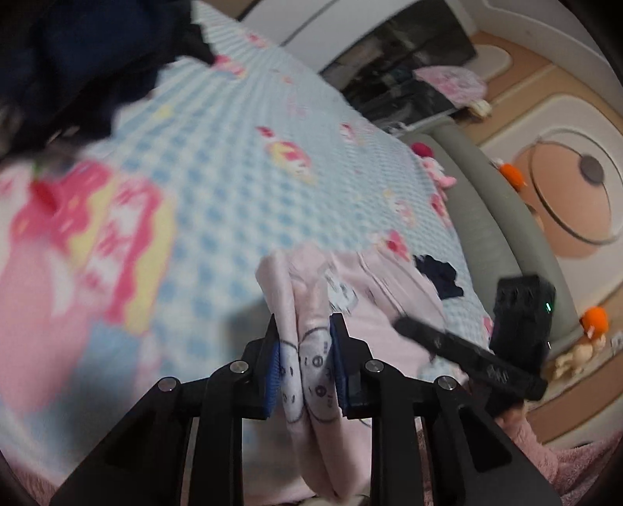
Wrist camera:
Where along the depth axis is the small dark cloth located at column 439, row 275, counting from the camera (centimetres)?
61.1 cm
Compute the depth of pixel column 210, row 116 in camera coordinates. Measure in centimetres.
26.4 cm
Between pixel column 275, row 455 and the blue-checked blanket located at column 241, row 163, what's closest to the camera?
pixel column 275, row 455
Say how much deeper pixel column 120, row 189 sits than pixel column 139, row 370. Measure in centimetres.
4.1 cm
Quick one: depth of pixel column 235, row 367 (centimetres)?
7.6 cm
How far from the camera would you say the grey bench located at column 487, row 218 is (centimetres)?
95.7 cm
